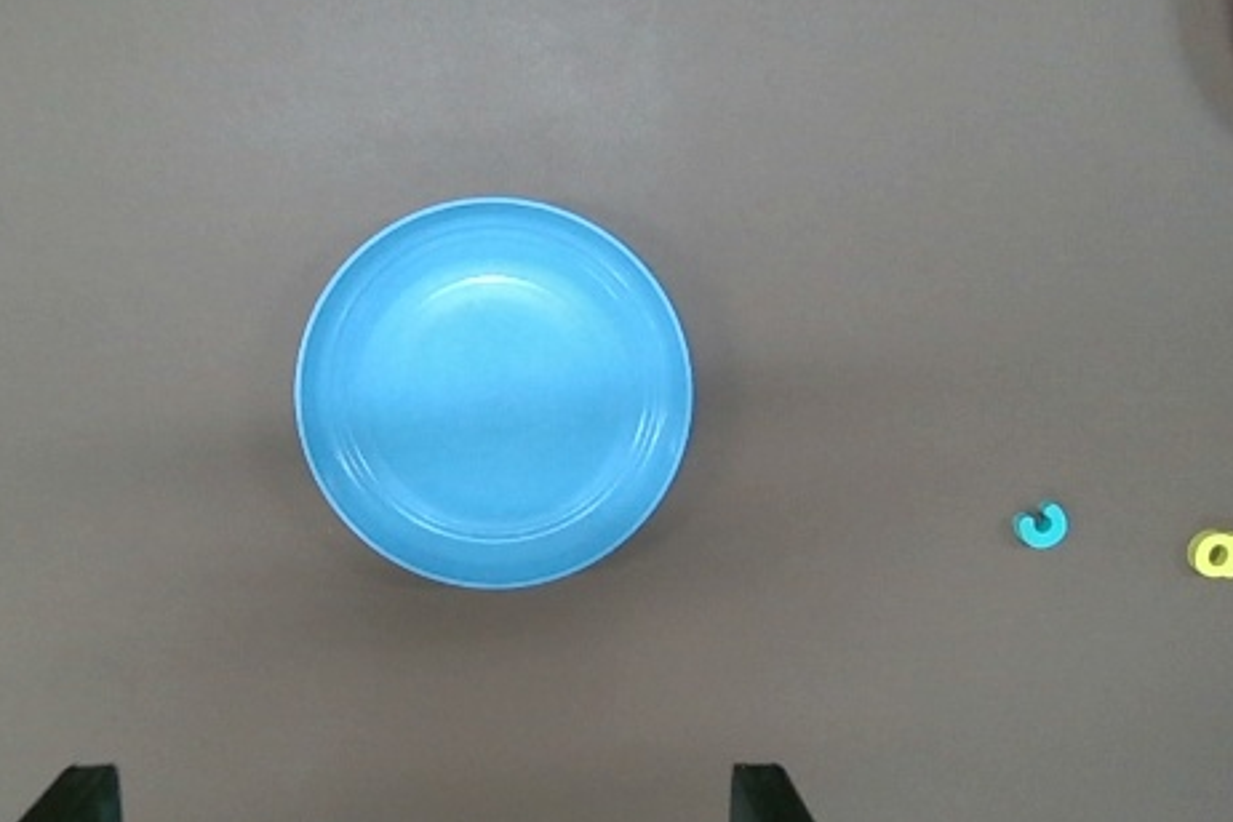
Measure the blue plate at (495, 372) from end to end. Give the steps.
Real size ≈ 19.5 cm
Edge pixels: (294, 392), (689, 392)
Size in pixels = 689 - 294 = 395 px
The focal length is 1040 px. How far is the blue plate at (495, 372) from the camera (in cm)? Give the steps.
Depth = focal length · real size / size in pixels = 1040 · 19.5 / 395 = 51.3 cm
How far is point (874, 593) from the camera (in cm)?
55.2
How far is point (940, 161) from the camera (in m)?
0.51
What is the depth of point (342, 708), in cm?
56.4
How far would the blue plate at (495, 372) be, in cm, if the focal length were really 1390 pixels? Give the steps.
Depth = focal length · real size / size in pixels = 1390 · 19.5 / 395 = 68.6 cm
